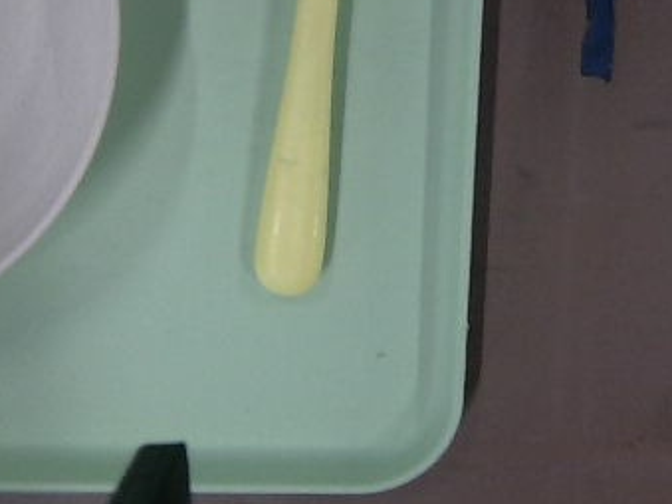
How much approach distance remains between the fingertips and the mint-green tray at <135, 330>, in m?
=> 0.143
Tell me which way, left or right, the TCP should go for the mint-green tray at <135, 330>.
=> left
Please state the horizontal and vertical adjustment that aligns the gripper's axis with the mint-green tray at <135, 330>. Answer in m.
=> left: 0.100, down: 0.024
